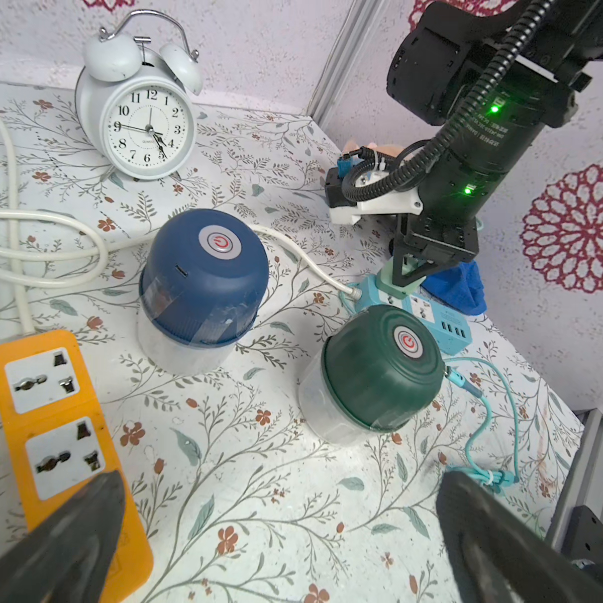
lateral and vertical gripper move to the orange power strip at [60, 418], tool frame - left: 13.9 cm and down: 6.6 cm
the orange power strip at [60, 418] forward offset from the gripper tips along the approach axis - 9.1 cm
